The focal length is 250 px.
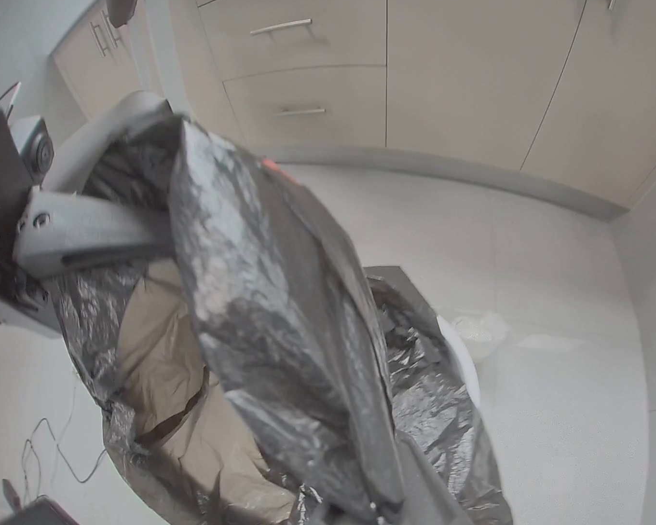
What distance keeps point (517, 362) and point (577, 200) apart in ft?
1.996

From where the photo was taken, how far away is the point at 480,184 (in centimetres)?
68.7

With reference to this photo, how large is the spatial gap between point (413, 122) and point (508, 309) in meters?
0.513

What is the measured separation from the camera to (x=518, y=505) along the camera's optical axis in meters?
0.230

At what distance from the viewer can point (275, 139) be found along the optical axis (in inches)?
30.28

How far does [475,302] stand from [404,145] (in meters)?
0.455

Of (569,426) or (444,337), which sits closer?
(444,337)

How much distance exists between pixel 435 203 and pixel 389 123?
0.254 metres

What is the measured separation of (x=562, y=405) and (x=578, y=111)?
663 mm

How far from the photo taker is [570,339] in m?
0.378

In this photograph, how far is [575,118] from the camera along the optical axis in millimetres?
362

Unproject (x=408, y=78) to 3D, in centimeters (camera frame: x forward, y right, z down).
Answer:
(49.1, 16.1, -42.7)

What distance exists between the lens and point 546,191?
0.589m

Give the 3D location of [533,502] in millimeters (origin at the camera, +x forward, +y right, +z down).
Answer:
(224, 362, 439)

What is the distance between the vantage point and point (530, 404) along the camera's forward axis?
0.334 metres

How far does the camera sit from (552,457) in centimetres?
26.0

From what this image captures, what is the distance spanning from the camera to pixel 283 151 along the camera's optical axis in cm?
83.1

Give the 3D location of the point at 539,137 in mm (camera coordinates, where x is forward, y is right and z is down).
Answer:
(449, 489, -333)

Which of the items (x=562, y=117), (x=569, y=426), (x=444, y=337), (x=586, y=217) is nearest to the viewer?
(x=444, y=337)

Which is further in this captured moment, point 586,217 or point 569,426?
point 586,217

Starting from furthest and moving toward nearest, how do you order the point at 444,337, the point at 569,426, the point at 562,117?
the point at 562,117 → the point at 569,426 → the point at 444,337

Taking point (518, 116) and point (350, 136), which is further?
point (350, 136)

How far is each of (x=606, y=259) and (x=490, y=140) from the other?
0.512 m
